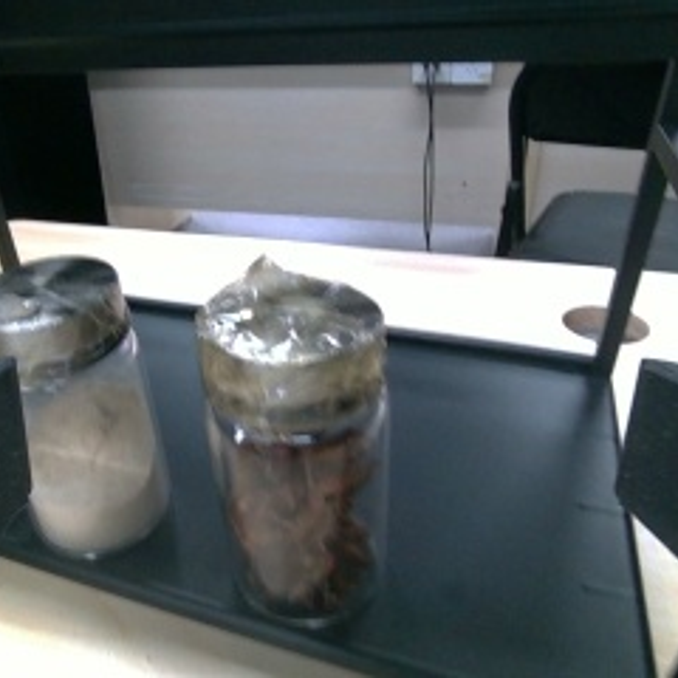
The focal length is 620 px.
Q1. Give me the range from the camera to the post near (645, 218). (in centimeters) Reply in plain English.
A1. The z-distance from the camera to the post near (645, 218) is 27.9cm.

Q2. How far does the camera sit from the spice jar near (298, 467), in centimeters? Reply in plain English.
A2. The camera sees the spice jar near (298, 467) at a depth of 19.4cm.

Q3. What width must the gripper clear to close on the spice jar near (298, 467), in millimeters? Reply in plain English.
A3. The spice jar near (298, 467) is roughly 60mm across.

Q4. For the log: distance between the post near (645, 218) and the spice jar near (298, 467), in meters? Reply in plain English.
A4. Taking depth into account, the post near (645, 218) and the spice jar near (298, 467) are 0.208m apart.

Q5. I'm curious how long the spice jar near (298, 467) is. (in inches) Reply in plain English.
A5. At full length, the spice jar near (298, 467) measures close to 5.2in.

